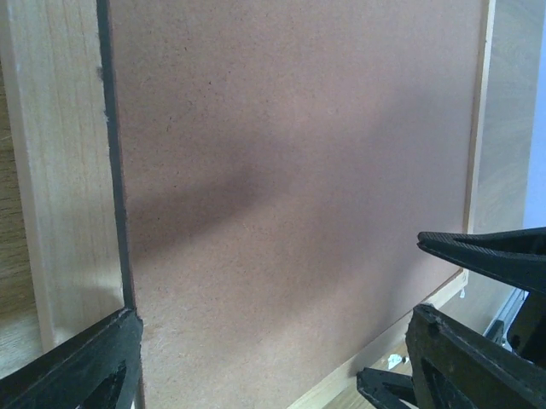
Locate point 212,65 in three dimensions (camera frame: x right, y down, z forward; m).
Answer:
(-0.020, -0.048, 0.113)

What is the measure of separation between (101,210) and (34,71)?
3.6 centimetres

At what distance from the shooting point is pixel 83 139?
0.084 metres

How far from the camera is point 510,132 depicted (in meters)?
0.477

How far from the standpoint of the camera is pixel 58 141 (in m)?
0.080

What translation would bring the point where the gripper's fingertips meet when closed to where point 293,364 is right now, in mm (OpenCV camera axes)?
(10, 41, 64)

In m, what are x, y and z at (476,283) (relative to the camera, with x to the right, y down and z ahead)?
(0.275, 0.101, 0.445)

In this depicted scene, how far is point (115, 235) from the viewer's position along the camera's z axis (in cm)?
9.4

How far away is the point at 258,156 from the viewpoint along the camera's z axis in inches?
5.20

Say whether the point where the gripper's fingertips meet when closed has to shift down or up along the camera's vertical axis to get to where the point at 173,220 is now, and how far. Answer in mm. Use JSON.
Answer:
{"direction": "up", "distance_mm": 30}

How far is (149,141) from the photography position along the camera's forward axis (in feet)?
0.327

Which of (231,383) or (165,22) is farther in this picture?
(231,383)

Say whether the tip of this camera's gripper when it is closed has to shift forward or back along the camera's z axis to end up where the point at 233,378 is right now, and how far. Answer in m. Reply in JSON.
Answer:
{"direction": "forward", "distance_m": 0.039}

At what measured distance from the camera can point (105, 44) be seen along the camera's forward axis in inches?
3.41

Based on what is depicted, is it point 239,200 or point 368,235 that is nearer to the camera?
point 239,200

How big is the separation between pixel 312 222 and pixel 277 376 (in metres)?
0.072

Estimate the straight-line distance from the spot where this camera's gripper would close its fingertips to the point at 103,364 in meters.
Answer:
0.044

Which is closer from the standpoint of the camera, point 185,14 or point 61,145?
point 61,145

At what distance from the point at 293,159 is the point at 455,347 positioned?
96 mm

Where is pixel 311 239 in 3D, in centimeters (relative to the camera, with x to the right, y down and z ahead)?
(1.9, 1.5, 16.0)

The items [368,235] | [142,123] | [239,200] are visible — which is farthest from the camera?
[368,235]

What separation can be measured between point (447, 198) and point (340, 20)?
0.187 m

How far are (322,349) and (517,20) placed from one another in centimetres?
49.6

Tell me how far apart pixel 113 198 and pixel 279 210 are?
0.227 ft

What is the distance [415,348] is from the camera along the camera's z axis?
90 millimetres

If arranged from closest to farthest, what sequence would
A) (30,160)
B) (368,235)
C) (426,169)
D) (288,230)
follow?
(30,160), (288,230), (368,235), (426,169)

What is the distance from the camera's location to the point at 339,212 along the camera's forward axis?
0.174 m
